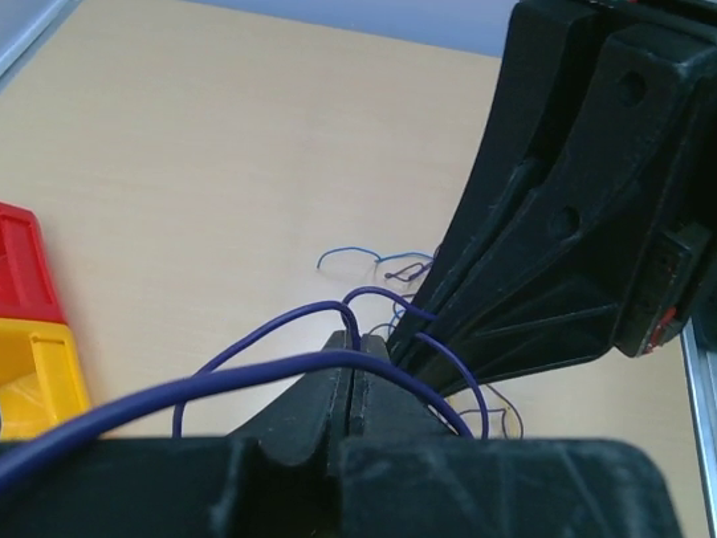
Prompt: the depth at the surface at x=679, y=305?
1. 12.5 in
2. 6.0 in
Response: 2.

Prompt: I want to know how far the surface at x=29, y=135 is from the surface at x=142, y=85.
1. 8.7 in
2. 15.5 in
3. 27.7 in
4. 4.9 in
Response: 4.

Prompt: Which has the larger distance to the camera, the surface at x=142, y=85 or the surface at x=616, y=322?
1. the surface at x=142, y=85
2. the surface at x=616, y=322
Response: 1.

